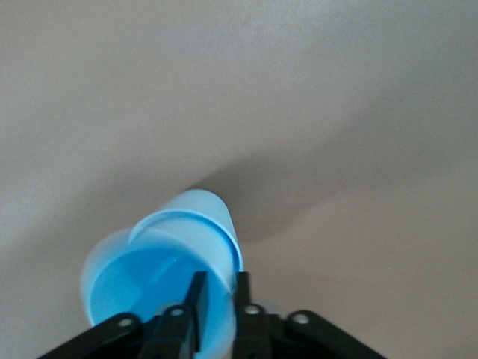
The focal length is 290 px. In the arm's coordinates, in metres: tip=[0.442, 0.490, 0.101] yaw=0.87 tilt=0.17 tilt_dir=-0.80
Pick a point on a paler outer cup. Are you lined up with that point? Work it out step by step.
Paler outer cup: at (205, 217)
Going straight down, the gripper lands at: (221, 286)
Offset right in the picture ~ -0.010 m
Offset up in the picture ~ 0.032 m
Picture right, in the arm's axes = (cos(yaw), sin(yaw)) = (cos(0.87), sin(0.87)) = (0.645, 0.764)
Picture up, in the arm's axes = (-sin(yaw), cos(yaw)) = (-0.764, 0.645)
Move = offset right * picture right + offset up * picture up = -0.010 * (0.645, 0.764) + 0.032 * (-0.764, 0.645) = (-0.031, 0.013) m
Target = tip + move = (0.442, 0.490) + (-0.031, 0.013) = (0.411, 0.503) m
Length of the move = sqrt((-0.031)**2 + 0.013**2) = 0.034 m
Lined up (within 0.02 m)? 0.034 >= 0.02, so no
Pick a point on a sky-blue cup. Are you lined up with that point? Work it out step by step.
Sky-blue cup: at (160, 280)
Going straight down, the gripper lands at: (221, 286)
Offset right in the picture ~ -0.039 m
Offset up in the picture ~ -0.005 m, ignoring height (the point only appears above the landing spot because of the viewpoint)
Picture right, in the arm's axes = (cos(yaw), sin(yaw)) = (cos(0.87), sin(0.87)) = (0.645, 0.764)
Picture up, in the arm's axes = (-sin(yaw), cos(yaw)) = (-0.764, 0.645)
Move = offset right * picture right + offset up * picture up = -0.039 * (0.645, 0.764) + (-0.005) * (-0.764, 0.645) = (-0.021, -0.033) m
Target = tip + move = (0.442, 0.490) + (-0.021, -0.033) = (0.421, 0.457) m
Length of the move = sqrt((-0.021)**2 + (-0.033)**2) = 0.039 m
Lined up (within 0.02 m)? 0.039 >= 0.02, so no
